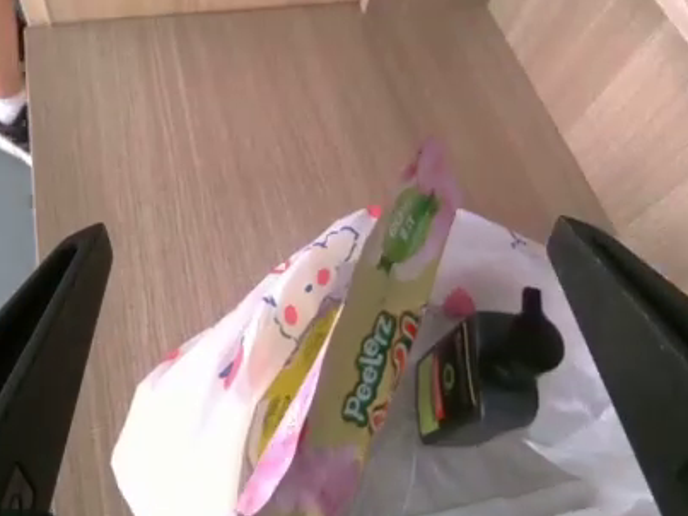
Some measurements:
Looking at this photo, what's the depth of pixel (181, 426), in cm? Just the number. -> 28.9
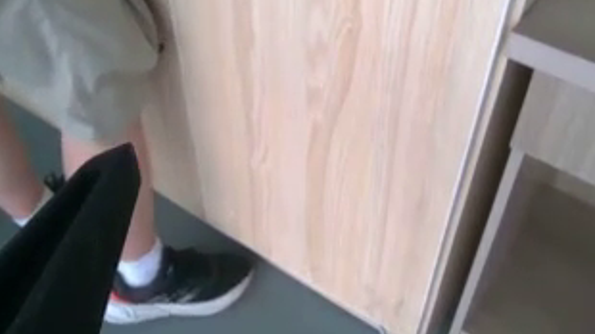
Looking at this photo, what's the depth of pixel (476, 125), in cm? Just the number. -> 63.5
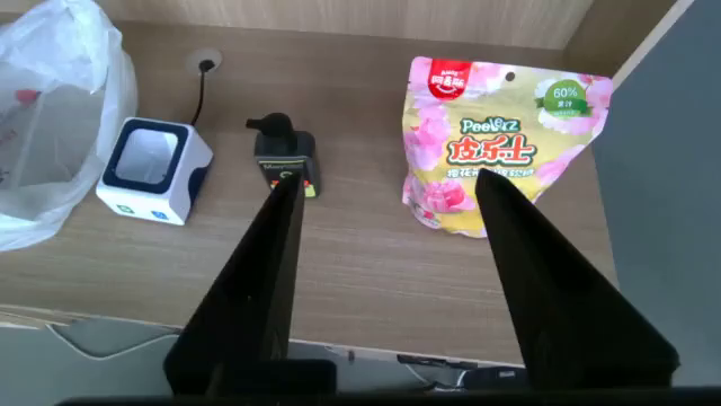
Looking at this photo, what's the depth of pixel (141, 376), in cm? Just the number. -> 95.8
